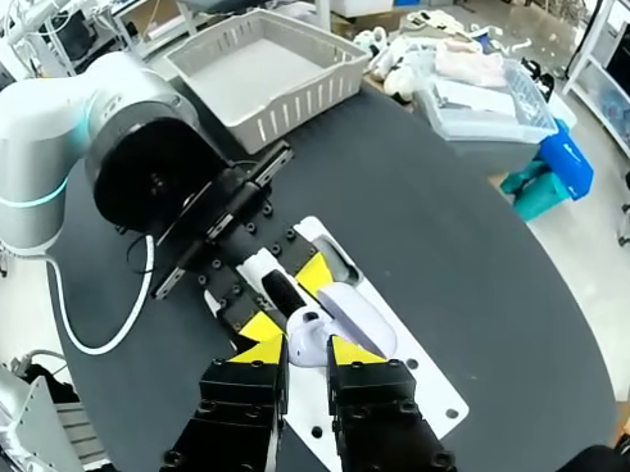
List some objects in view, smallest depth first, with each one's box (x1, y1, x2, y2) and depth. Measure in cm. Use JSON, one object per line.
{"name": "clear plastic bin", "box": [414, 60, 557, 144], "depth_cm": 43.3}
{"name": "gray plastic basket", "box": [168, 9, 371, 153], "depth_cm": 45.1}
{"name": "cardboard box", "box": [331, 12, 404, 40], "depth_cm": 115.6}

